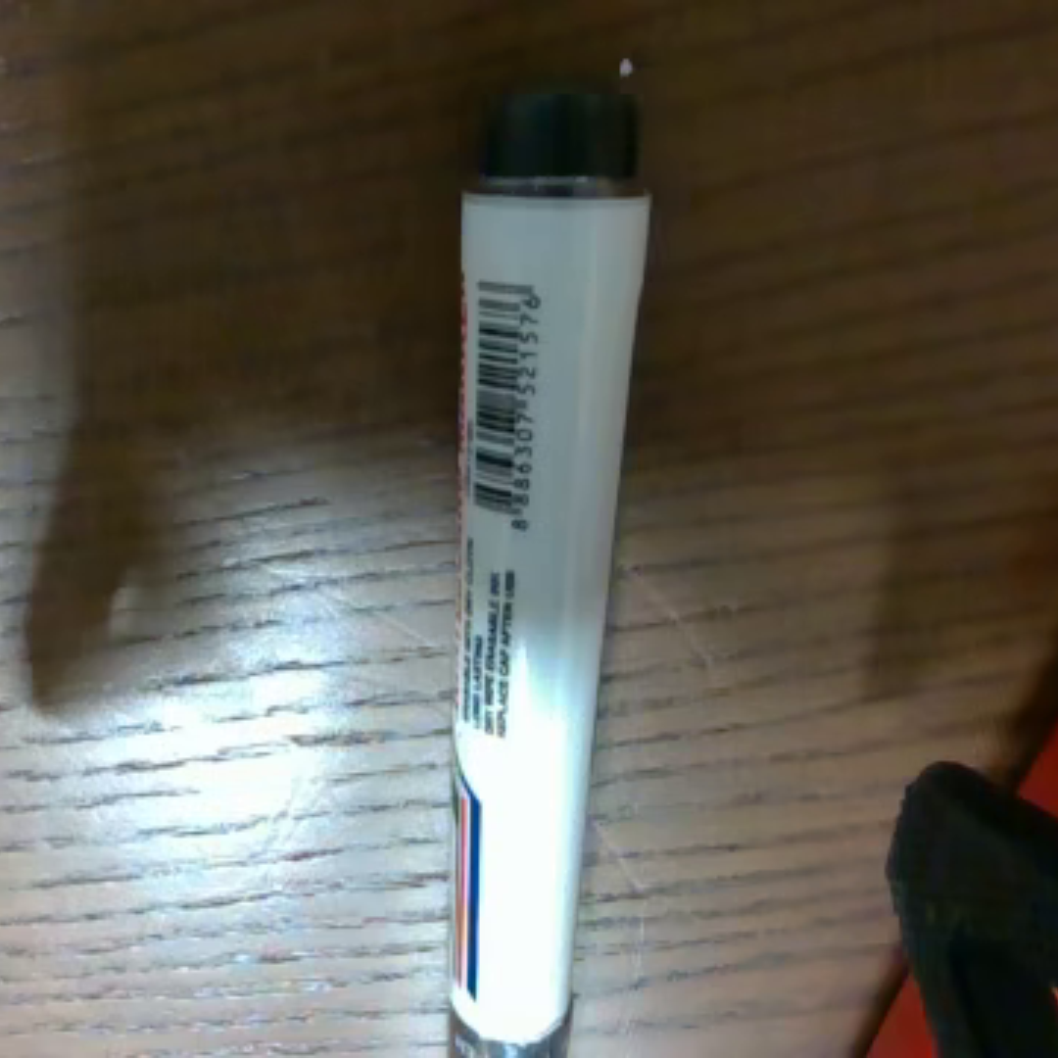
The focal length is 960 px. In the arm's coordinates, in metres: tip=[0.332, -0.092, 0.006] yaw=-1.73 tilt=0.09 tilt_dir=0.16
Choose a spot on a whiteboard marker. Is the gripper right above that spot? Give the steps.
Whiteboard marker: pixel (556, 207)
Going straight down, the gripper lands at: (404, 762)
Error right in the image ≈ 0.012 m
Error up in the image ≈ 0.063 m
Image right, in the arm's axes = (cos(yaw), sin(yaw)) = (cos(-1.73), sin(-1.73)) = (-0.159, -0.987)
Image up, in the arm's axes = (-sin(yaw), cos(yaw)) = (0.987, -0.159)
Move = error right × image right + error up × image up = 0.012 × (-0.159, -0.987) + 0.063 × (0.987, -0.159) = (0.060, -0.022) m
Goal = tip + move = (0.332, -0.092) + (0.060, -0.022) = (0.392, -0.114) m
Length of the move = √(0.060² + (-0.022)²) = 0.064 m
Lined up (within 0.02 m)? 0.064 ≥ 0.02, so no
